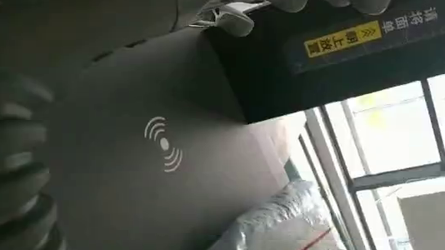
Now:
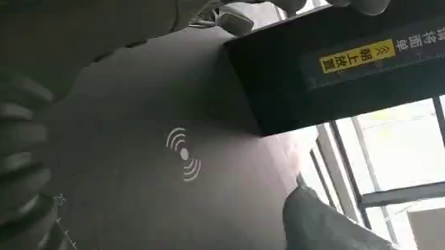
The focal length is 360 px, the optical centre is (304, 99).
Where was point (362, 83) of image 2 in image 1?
[349, 67]
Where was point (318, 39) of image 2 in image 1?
[302, 22]
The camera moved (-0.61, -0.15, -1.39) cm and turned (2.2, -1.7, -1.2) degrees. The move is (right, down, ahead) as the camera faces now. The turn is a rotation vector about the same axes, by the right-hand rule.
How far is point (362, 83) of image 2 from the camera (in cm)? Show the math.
In image 1: (349, 67)
Lens distortion: small
With the camera's turn undone = (349, 67) rotated by (-2.2, 1.7, 1.2) degrees = (360, 82)
Disparity in x = 360 - 362 = -2 px, too small to triangulate
Depth by eye ≈ 51.3 cm
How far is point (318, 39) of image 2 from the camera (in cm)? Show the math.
In image 1: (302, 22)
Lens distortion: small
With the camera's turn undone = (302, 22) rotated by (-2.2, 1.7, 1.2) degrees = (314, 36)
Disparity in x = 314 - 318 = -4 px, too small to triangulate
Depth by eye ≈ 50.9 cm
